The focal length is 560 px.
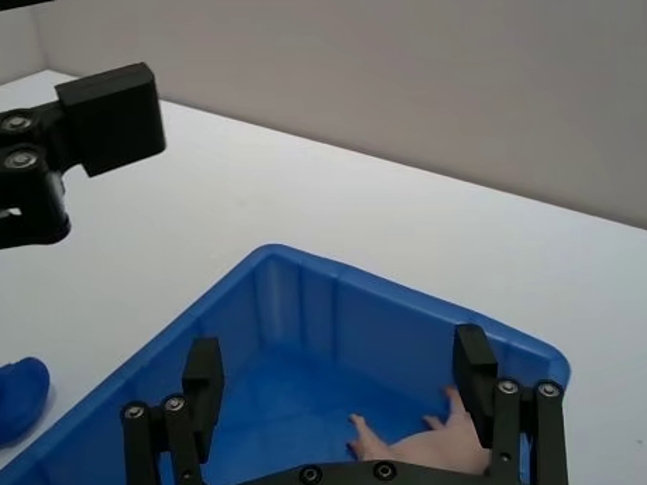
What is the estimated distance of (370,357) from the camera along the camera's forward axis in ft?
1.066

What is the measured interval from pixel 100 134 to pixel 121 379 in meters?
0.176

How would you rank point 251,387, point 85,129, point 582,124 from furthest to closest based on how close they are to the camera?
point 582,124 → point 251,387 → point 85,129

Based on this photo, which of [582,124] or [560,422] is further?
[582,124]

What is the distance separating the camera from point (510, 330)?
272mm

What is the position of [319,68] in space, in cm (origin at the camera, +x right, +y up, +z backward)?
(-0.4, 17.6, -54.9)

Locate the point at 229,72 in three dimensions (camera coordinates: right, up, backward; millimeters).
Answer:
(-106, 191, -612)

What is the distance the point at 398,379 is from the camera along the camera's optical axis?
0.321 m

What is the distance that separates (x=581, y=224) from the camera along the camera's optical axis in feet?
1.512

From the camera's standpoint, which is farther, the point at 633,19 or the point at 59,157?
the point at 633,19

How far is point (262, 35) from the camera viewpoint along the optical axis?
0.563 m

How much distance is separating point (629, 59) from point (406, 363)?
11.26 inches

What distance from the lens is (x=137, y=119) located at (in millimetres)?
109

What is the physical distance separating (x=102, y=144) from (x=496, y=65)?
16.38 inches

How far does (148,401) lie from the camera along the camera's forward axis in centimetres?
27.0

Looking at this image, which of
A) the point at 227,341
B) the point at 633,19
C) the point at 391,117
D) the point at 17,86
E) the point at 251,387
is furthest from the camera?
the point at 17,86

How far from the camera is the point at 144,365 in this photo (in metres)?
0.261

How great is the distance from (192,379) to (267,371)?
188 millimetres

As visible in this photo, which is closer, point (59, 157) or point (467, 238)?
point (59, 157)

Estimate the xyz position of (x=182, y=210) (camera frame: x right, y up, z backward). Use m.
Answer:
(-0.124, 0.028, -0.489)

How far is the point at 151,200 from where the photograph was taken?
1.644 feet

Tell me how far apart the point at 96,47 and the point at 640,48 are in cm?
62.6

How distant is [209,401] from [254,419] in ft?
0.562
